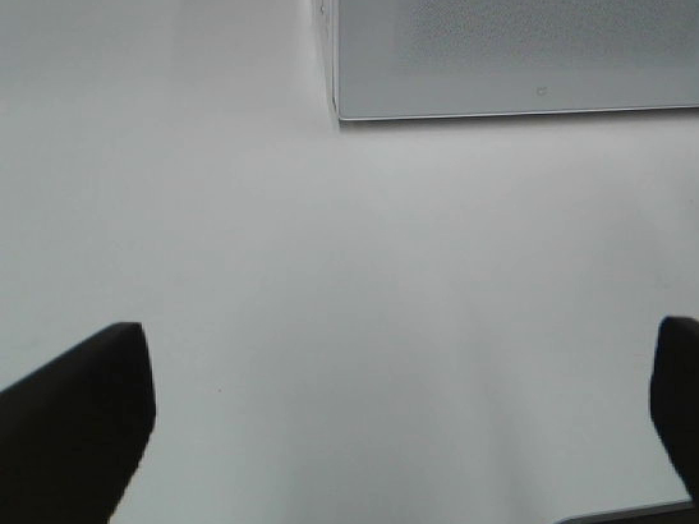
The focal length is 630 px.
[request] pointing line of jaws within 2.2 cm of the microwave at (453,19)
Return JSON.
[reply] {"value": false}
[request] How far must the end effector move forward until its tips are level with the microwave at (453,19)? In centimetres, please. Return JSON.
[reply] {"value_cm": 36.0}
